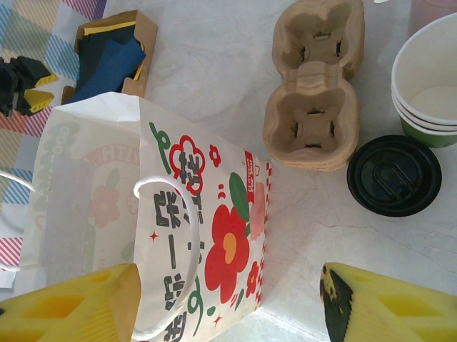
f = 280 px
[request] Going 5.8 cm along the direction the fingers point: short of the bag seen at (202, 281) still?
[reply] yes
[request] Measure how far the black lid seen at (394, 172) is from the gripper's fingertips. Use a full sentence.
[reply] The gap from the gripper tips to the black lid seen at (394, 172) is around 11.8 in.
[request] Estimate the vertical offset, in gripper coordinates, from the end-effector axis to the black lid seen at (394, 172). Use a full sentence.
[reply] The TCP, moving up or down in the gripper's frame to center on the black lid seen at (394, 172), needs to go 2.7 in down.
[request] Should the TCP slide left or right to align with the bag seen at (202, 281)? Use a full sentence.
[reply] For alignment with the bag seen at (202, 281), the direction of travel is left.
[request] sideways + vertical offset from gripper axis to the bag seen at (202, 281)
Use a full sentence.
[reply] The sideways and vertical offset from the gripper's axis to the bag seen at (202, 281) is 0.9 in left and 4.7 in down.
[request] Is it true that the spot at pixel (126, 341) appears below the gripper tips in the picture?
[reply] Yes.
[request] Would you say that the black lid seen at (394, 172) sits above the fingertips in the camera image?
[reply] Yes.
